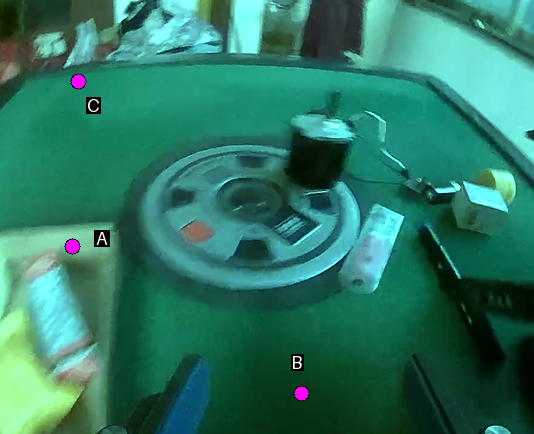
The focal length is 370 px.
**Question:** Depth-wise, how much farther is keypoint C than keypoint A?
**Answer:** 12.0 inches

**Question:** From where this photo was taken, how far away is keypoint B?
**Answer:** 7.7 inches

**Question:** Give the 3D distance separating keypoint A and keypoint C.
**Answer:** 17.1 inches

